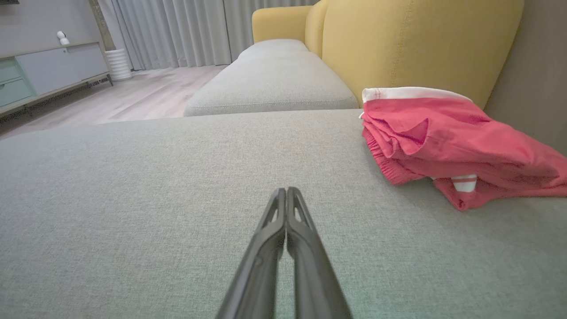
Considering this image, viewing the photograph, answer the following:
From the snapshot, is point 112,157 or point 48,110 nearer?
point 112,157

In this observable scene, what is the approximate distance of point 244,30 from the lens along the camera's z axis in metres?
3.207

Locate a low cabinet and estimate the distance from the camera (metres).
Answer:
(44, 71), 1.790 metres

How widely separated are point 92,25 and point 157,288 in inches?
153.73

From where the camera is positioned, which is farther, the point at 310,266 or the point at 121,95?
the point at 121,95

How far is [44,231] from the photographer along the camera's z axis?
0.202m

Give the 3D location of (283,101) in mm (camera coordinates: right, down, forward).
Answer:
(0, -221, 637)

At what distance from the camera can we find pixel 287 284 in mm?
161

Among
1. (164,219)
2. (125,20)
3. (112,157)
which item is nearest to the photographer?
(164,219)

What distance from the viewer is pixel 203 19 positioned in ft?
10.142

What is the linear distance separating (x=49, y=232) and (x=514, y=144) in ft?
1.448

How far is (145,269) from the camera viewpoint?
0.565 feet

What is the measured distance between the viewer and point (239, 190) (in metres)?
0.233

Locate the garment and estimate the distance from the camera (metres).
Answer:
(448, 141), 0.180 metres

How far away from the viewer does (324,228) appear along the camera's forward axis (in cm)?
19.4

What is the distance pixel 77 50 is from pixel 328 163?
10.242ft

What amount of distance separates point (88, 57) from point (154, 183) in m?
3.100

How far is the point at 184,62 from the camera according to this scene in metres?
3.434

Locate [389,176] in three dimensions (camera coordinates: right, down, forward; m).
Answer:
(0.108, -0.001, 0.224)
